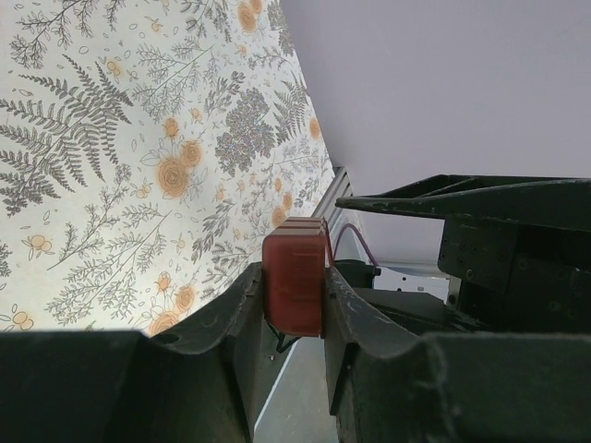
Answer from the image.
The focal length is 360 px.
Of point [54, 138] and point [173, 76], the one farther from the camera is point [173, 76].
Of point [149, 101] and point [340, 293], the one farther from the camera is point [149, 101].
Of point [313, 141] and point [15, 170], the one farther from the camera is point [313, 141].
The distance from the camera to point [561, 202] is 0.15 m.
Going straight from point [173, 76] to point [54, 138] covers 0.16 m.
